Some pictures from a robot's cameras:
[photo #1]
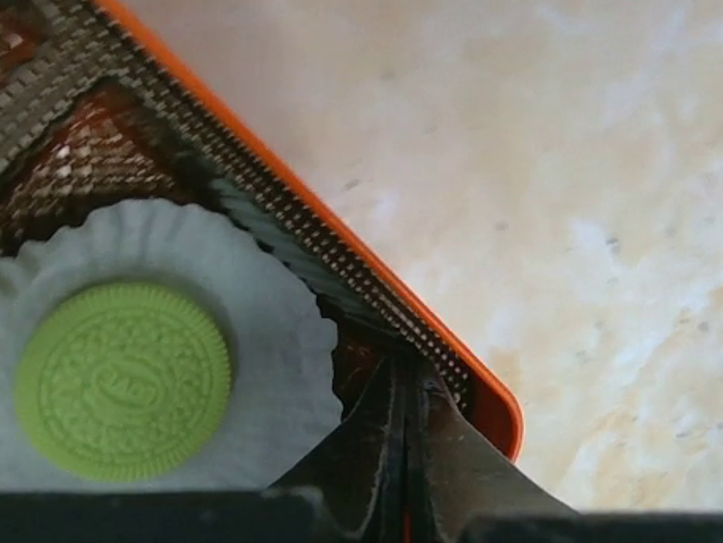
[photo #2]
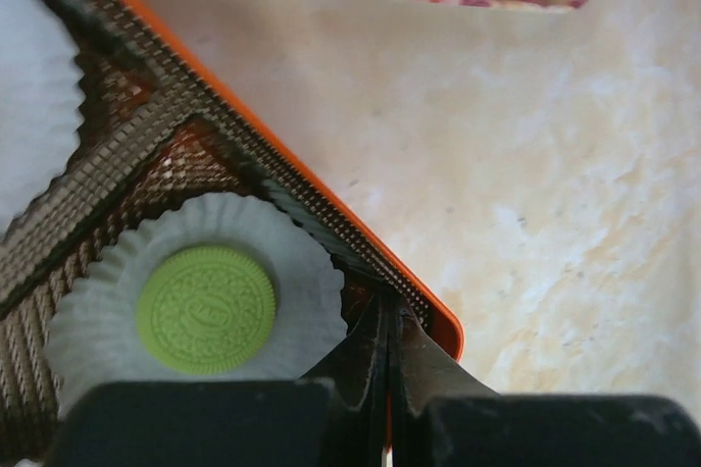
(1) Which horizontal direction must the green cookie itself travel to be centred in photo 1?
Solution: Right.
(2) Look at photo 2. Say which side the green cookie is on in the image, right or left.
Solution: Left.
